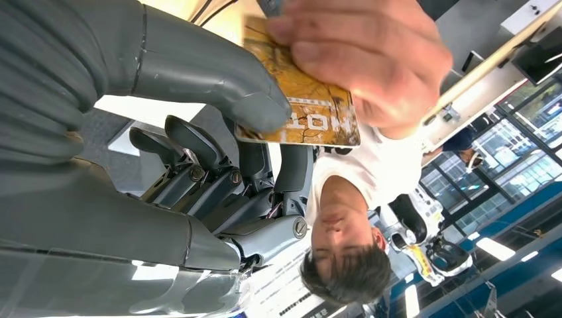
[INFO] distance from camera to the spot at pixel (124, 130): 1.45 m
